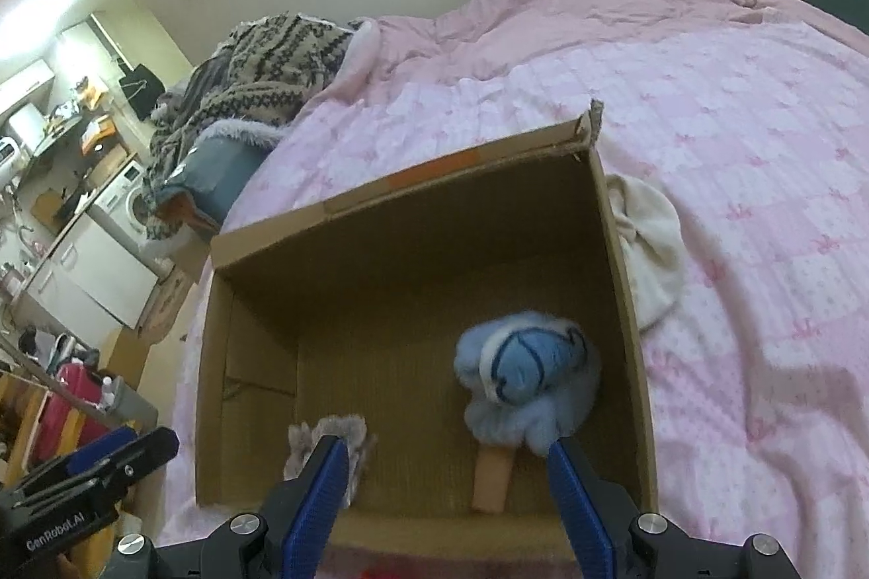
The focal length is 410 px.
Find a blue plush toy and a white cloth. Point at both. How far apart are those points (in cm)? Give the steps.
Blue plush toy: at (528, 368), depth ~ 20.4 cm
White cloth: at (646, 219), depth ~ 28.3 cm
Difference across the image ~ 15.9 cm
Depth difference = 28.3 - 20.4 = 7.9 cm
Total distance = sqrt(difference across the image**2 + depth difference**2) = sqrt(15.9**2 + 7.9**2) = 17.8 cm
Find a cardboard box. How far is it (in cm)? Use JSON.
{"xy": [341, 305], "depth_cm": 34.8}
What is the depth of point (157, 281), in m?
2.34
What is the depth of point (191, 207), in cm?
50.9
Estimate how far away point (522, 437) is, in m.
0.23
